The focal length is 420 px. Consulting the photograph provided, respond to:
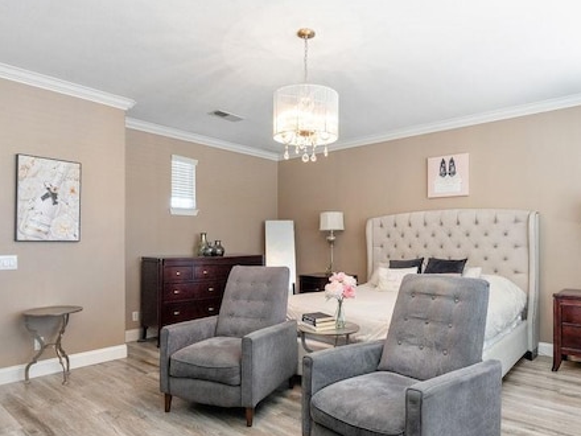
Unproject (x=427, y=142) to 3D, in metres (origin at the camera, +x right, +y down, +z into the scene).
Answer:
(1.78, -0.98, 5.38)

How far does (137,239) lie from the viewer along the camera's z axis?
5.42 meters

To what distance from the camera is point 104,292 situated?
4489mm

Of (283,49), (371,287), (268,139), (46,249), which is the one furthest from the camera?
(268,139)

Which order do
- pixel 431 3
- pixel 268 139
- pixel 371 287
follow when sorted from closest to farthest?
1. pixel 431 3
2. pixel 371 287
3. pixel 268 139

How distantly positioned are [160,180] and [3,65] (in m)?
2.16

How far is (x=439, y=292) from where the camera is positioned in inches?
96.2

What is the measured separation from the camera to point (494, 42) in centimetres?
314

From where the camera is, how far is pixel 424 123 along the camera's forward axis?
5267 millimetres

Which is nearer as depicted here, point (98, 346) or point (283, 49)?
point (283, 49)

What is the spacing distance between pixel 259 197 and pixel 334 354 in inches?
189

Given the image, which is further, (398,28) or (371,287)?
(371,287)

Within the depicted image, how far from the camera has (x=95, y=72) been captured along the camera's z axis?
391cm

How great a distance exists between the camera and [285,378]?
3235 mm

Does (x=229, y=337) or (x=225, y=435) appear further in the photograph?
(x=229, y=337)

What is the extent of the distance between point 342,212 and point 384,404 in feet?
14.6

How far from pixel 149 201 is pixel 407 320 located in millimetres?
4027

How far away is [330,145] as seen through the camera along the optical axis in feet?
21.1

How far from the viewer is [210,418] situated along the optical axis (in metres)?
2.98

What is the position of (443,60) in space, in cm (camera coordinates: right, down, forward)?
(127, -130, 345)

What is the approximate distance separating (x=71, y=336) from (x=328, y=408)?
3194 mm

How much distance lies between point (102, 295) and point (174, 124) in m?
2.35

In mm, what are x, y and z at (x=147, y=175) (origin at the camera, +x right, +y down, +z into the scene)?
(-1832, -543, 5532)
